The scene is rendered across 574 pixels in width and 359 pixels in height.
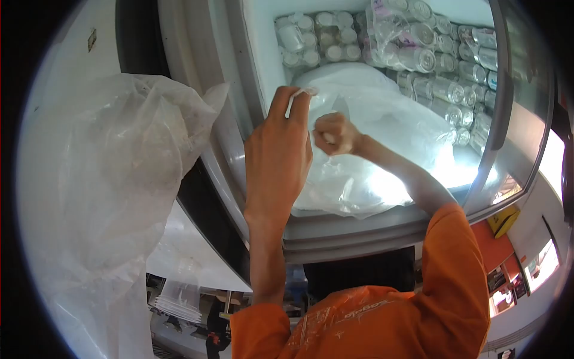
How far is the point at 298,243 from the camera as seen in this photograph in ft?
1.005

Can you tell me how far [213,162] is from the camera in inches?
6.96

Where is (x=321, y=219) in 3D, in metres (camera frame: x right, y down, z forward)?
(0.045, 0.075, 0.350)

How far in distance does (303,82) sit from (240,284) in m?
0.704

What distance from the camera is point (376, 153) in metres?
0.313

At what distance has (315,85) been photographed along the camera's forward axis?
0.638 meters

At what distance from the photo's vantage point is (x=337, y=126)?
28.4 cm

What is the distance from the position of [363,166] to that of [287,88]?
23.8 centimetres

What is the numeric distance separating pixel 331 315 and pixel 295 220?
0.189 m

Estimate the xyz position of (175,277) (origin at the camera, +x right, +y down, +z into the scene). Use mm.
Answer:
(-220, 173, 241)

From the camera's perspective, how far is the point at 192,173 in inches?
10.84

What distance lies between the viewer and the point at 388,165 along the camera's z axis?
30.6cm

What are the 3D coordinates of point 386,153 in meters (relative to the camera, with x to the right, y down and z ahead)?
(0.162, -0.050, 0.307)

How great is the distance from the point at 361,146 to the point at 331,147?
6.1 centimetres

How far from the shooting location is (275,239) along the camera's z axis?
0.634ft

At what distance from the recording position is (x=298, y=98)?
160mm
